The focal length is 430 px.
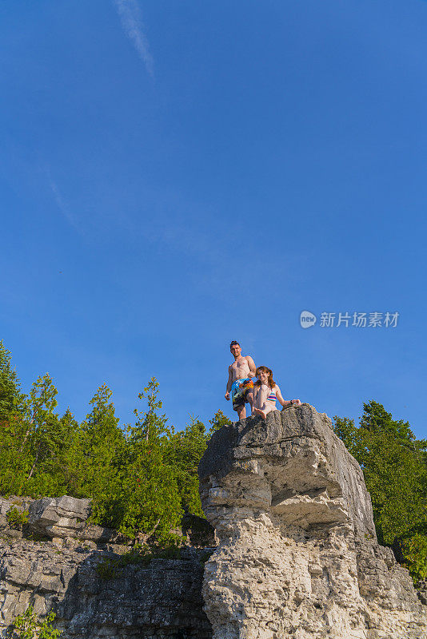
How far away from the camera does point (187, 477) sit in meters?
24.6

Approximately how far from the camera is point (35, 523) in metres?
13.8

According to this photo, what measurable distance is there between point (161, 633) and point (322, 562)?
17.0ft

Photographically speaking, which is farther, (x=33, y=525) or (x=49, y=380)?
(x=49, y=380)

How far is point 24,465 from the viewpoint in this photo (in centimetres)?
1980

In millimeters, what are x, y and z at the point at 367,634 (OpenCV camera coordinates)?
(3122, 6398, 8797)

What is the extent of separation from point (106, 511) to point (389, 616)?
1165 cm

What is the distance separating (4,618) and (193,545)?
11057 millimetres

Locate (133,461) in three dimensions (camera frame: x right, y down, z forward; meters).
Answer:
(-4.03, 7.18, 21.95)

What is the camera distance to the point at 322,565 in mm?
8625

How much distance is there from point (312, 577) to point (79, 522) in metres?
8.74

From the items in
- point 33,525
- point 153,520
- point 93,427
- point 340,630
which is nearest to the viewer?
point 340,630

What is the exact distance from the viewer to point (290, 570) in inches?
320

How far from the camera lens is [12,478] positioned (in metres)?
17.9

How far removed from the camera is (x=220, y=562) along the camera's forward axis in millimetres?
7879

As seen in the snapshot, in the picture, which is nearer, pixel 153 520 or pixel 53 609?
pixel 53 609

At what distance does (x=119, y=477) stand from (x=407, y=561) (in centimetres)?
1279

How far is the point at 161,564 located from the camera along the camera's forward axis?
40.3 ft

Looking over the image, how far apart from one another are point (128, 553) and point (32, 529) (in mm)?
3201

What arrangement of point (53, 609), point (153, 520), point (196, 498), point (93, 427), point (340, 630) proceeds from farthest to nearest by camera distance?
point (93, 427)
point (196, 498)
point (153, 520)
point (53, 609)
point (340, 630)

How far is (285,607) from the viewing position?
7.75 m

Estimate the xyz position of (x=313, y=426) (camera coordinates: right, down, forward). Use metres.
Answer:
(1.85, 1.99, 8.07)

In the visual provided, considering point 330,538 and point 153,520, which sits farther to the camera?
point 153,520
